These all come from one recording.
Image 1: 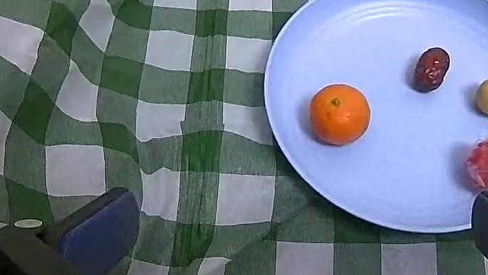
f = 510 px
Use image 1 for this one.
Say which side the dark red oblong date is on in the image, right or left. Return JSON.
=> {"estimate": "right"}
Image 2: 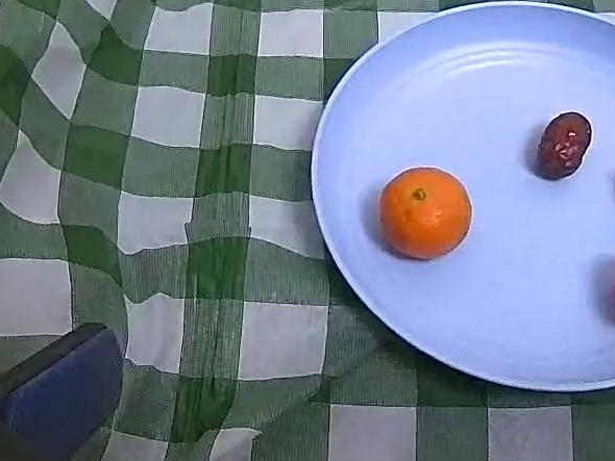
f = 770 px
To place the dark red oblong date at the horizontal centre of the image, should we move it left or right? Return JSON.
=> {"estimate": "left"}
